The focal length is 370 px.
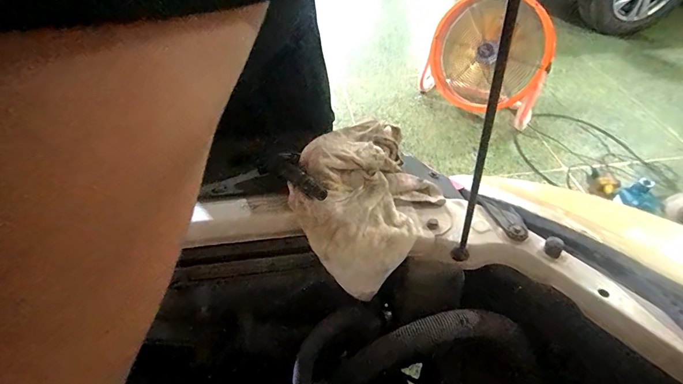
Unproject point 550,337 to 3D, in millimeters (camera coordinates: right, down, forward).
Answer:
(294, 205, 526)

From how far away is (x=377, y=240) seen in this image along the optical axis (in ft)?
1.568

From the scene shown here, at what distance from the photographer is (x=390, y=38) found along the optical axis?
242.7cm

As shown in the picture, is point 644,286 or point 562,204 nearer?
point 644,286

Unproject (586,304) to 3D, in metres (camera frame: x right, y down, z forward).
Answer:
(0.283, 0.129, 0.431)

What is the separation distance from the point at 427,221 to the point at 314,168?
0.174 meters

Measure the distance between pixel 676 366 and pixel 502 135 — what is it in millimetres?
1467

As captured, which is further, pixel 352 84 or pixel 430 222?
pixel 352 84

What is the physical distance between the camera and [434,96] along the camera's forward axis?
1.940 m

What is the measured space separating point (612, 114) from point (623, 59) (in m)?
0.672

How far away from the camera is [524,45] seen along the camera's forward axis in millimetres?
1623

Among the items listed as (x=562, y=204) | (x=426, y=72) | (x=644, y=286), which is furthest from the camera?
(x=426, y=72)

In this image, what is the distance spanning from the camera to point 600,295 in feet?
1.399

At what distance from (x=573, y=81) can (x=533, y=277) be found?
6.276 feet

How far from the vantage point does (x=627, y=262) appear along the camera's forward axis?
17.72 inches

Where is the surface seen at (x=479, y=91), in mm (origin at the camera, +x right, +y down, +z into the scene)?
(672, -490, 1821)

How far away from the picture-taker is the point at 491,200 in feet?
1.852

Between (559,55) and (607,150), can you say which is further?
(559,55)

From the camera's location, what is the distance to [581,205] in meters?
0.524

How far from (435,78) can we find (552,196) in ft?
4.913

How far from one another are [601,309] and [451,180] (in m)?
0.289

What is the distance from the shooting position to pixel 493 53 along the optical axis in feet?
5.486

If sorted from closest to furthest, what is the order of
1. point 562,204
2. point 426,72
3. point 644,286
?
point 644,286 < point 562,204 < point 426,72
